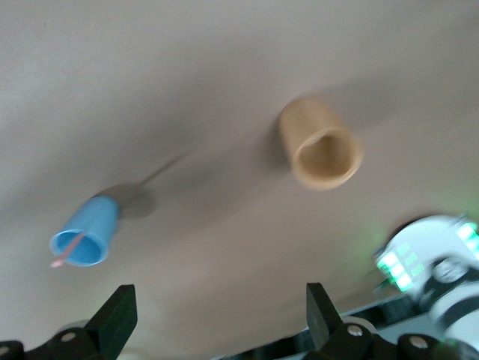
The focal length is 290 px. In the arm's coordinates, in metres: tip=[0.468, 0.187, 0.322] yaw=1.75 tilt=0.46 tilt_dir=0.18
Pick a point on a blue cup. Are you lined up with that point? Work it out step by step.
Blue cup: at (95, 219)
Spot straight below the gripper: (231, 103)
Offset right in the picture ≈ -0.217 m
Offset up in the picture ≈ -0.157 m
Picture right, in the arm's axes = (cos(yaw), sin(yaw)) = (cos(1.75), sin(1.75)) = (-0.178, 0.984)
Picture up, in the arm's axes = (-sin(yaw), cos(yaw)) = (-0.984, -0.178)
Move = offset right × picture right + offset up × picture up = -0.217 × (-0.178, 0.984) + (-0.157) × (-0.984, -0.178) = (0.193, -0.186) m
Target = tip + move = (0.468, 0.187) + (0.193, -0.186) = (0.661, 0.001) m
Length of the move = √(0.193² + (-0.186)²) = 0.268 m
Lined up (within 0.02 m)? 0.268 ≥ 0.02, so no
